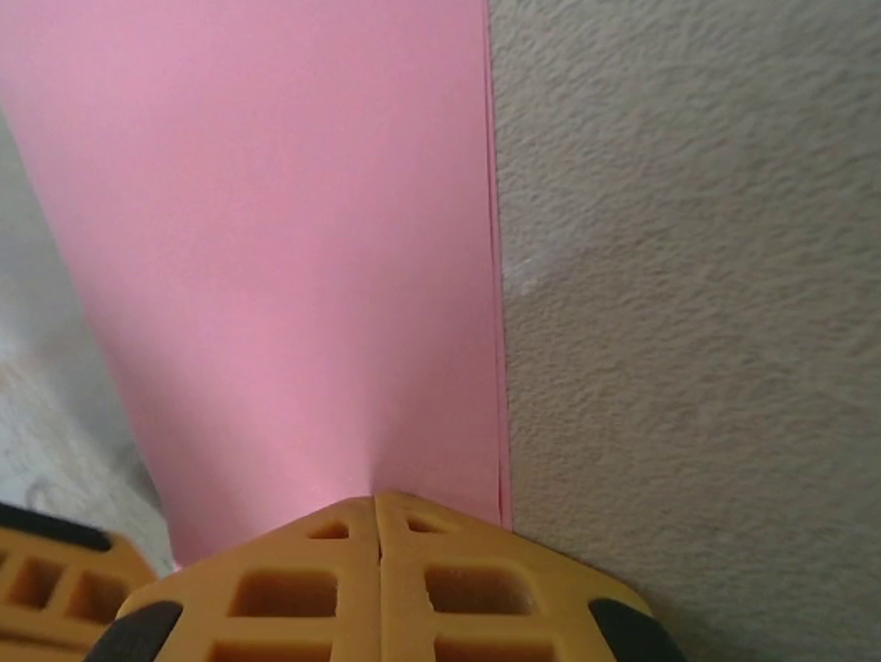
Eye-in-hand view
| the pink paper at pixel x=240, y=79 in-plane TCP correction | Left 0.017 m / up 0.061 m. |
